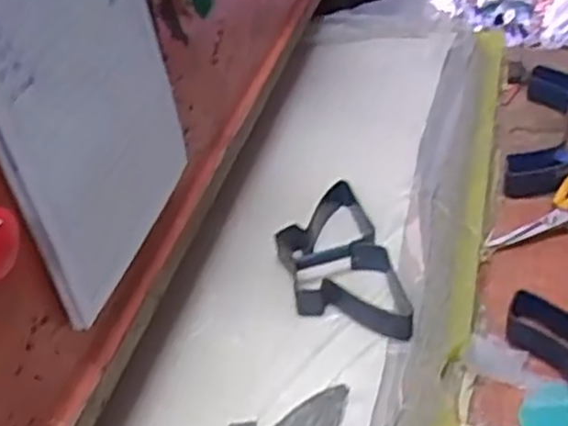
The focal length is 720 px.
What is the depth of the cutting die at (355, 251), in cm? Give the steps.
Opposite edges: (335, 182), (407, 341)
True size ≈ 16.7 cm
Apparent size = √((407 - 335)² + (341 - 182)²) = 175 px
Distance = focal length · true size / apparent size = 720 · 16.7 / 175 = 68.7 cm
